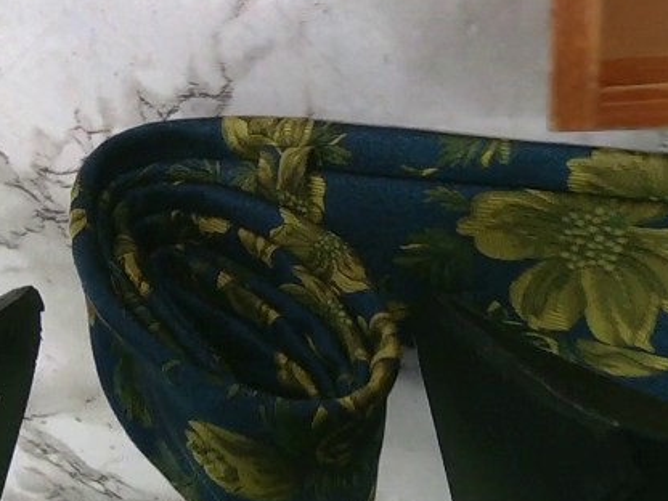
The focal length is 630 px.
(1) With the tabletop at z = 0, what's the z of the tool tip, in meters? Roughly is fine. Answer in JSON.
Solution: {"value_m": 0.03}
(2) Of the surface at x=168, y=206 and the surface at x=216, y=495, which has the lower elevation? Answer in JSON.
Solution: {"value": "surface at x=168, y=206"}
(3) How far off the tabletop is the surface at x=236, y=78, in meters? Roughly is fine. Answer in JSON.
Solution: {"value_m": 0.00}
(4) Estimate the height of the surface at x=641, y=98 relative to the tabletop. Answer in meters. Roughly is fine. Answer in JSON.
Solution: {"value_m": 0.05}
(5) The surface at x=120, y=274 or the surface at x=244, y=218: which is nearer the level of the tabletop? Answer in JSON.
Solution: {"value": "surface at x=244, y=218"}
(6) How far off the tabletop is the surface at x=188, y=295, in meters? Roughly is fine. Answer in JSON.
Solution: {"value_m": 0.03}
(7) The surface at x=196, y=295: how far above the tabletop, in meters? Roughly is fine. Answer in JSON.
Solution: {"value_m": 0.03}
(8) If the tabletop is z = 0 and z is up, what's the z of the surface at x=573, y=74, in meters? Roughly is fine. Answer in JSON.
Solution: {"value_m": 0.05}
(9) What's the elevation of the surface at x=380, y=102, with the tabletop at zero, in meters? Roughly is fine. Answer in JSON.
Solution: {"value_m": 0.00}
